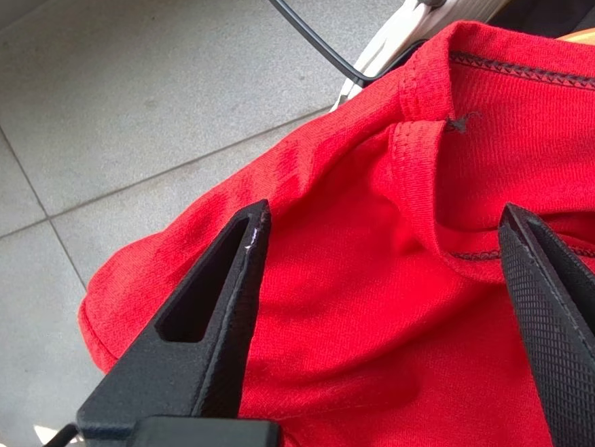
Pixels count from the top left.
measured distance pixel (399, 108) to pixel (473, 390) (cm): 10.3
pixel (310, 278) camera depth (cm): 14.7
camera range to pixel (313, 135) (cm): 14.3
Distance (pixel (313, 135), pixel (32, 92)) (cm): 65.6
